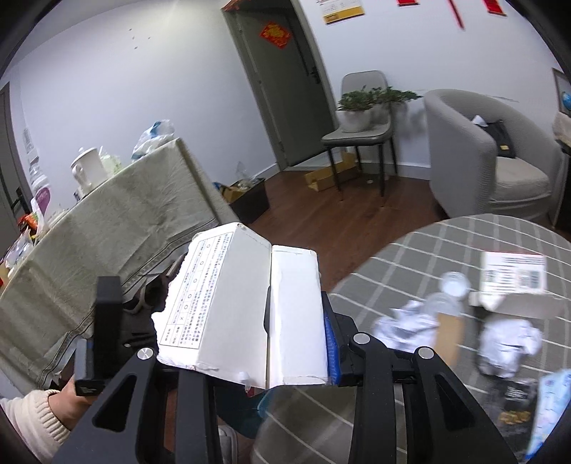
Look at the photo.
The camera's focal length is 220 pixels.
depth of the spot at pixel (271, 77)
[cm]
188.1cm
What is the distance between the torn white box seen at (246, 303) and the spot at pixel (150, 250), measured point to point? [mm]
516mm
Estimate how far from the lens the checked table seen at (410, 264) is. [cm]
21.3cm
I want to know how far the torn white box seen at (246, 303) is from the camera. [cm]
9.0cm
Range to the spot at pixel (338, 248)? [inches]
42.3in
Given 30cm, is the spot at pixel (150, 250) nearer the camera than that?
no
